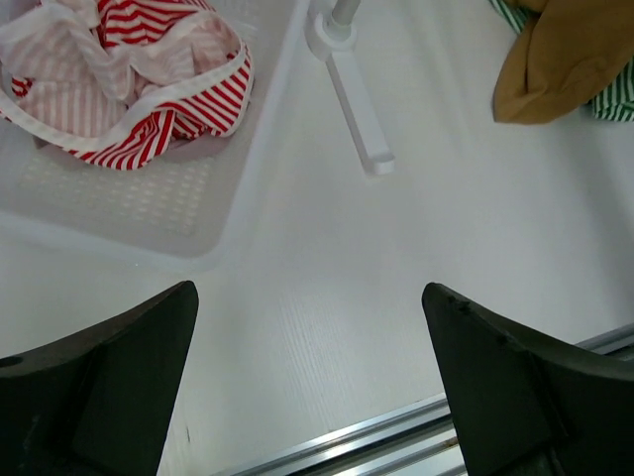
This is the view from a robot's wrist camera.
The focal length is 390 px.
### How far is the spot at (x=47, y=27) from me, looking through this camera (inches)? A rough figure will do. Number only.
11

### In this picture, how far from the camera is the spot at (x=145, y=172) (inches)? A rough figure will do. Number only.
16

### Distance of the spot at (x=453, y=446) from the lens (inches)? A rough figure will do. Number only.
17

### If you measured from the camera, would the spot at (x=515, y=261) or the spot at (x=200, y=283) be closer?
spot at (x=200, y=283)

